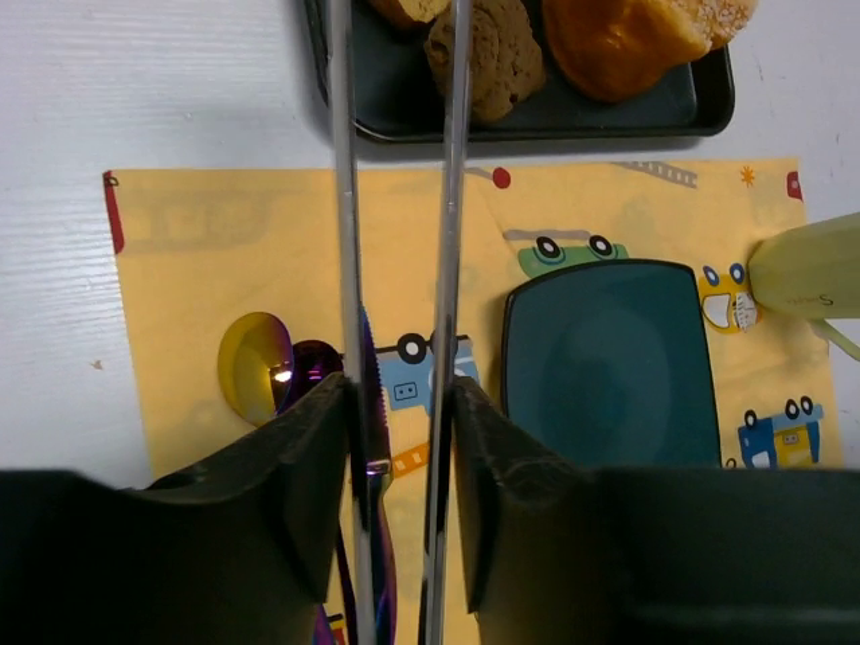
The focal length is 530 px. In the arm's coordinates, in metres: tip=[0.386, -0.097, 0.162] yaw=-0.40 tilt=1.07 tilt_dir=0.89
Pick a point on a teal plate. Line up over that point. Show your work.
Teal plate: at (612, 363)
Going straight down, the gripper lands at: (289, 387)
Gap right in the picture ≈ 0.211 m
Gap up in the picture ≈ 0.017 m
Picture right, in the arm's axes = (cos(yaw), sin(yaw)) = (cos(-0.40), sin(-0.40)) = (0.921, -0.389)
Picture up, in the arm's axes = (-sin(yaw), cos(yaw)) = (0.389, 0.921)
Move = gap right × picture right + gap up × picture up = 0.211 × (0.921, -0.389) + 0.017 × (0.389, 0.921) = (0.201, -0.066) m
Target = tip + move = (0.386, -0.097) + (0.201, -0.066) = (0.587, -0.163) m
Distance to move = √(0.201² + (-0.066)²) = 0.212 m
Lined up before the move (within 0.02 m)? 0.212 ≥ 0.02, so no
